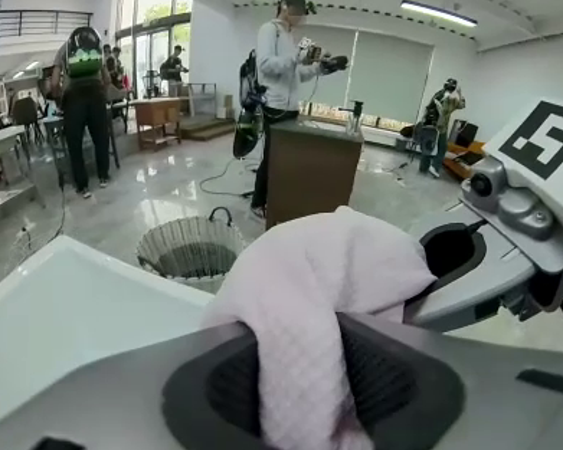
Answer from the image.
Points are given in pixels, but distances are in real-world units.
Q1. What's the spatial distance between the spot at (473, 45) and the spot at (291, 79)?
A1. About 5.08 metres

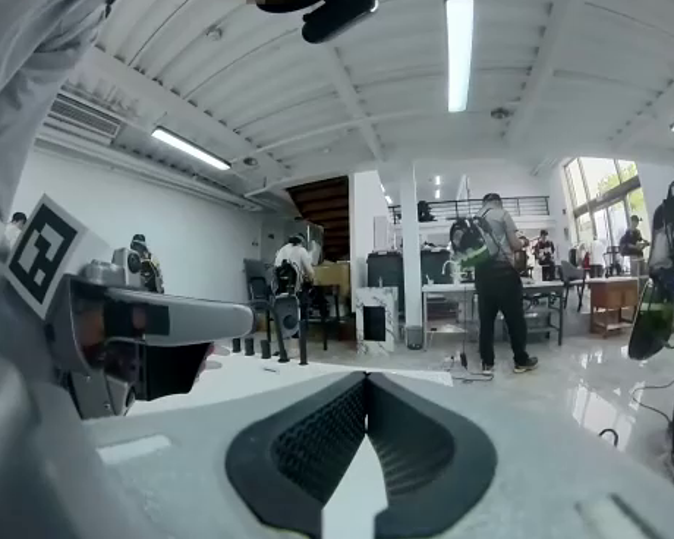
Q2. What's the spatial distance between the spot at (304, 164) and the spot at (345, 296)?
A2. About 2.29 metres

